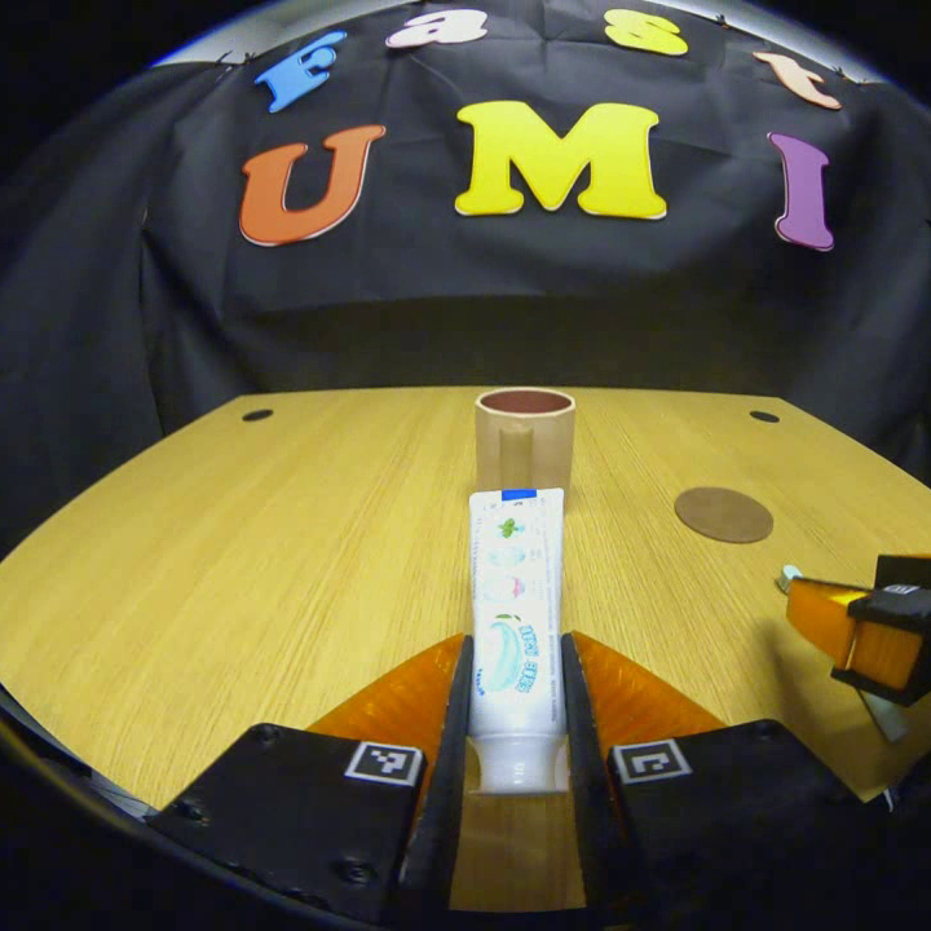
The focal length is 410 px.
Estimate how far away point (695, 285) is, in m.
0.547
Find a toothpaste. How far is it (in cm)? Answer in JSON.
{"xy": [516, 722], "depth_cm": 10.1}
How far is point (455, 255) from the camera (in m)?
0.531
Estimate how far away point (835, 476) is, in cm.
38.3
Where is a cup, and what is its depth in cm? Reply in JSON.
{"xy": [521, 450], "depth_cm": 26.7}
